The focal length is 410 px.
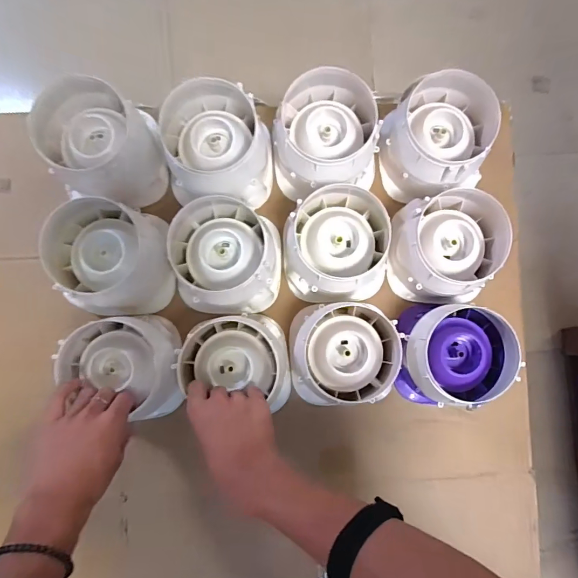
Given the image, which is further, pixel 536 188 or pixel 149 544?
pixel 536 188

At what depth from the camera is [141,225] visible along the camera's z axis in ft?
1.66

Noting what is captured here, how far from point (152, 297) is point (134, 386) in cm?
11.8

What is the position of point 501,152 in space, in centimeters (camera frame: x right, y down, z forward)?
(30.3, -18.9, 60.5)

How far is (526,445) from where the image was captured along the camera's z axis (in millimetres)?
540

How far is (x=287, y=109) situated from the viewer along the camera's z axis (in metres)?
0.58

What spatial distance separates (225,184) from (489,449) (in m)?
0.51

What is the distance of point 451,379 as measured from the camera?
1.638ft

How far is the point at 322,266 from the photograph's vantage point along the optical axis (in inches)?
20.69

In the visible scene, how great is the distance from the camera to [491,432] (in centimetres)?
54.8

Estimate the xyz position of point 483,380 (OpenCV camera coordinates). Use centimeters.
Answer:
(25.1, 12.1, 51.1)

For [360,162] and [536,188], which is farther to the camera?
[536,188]

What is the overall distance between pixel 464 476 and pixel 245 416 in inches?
13.39

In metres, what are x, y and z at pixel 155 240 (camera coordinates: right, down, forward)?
(-0.160, -0.053, 0.519)

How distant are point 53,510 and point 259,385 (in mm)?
244

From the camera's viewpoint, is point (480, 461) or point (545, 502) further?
point (545, 502)

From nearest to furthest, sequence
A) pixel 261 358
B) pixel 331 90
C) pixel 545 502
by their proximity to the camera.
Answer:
1. pixel 261 358
2. pixel 331 90
3. pixel 545 502

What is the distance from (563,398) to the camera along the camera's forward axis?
105.8cm

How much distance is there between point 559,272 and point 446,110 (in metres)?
0.79

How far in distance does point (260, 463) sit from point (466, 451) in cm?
33.7

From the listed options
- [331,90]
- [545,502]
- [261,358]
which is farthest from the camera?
[545,502]

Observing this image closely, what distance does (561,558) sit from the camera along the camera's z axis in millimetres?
1003

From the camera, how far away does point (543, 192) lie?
115.6 centimetres
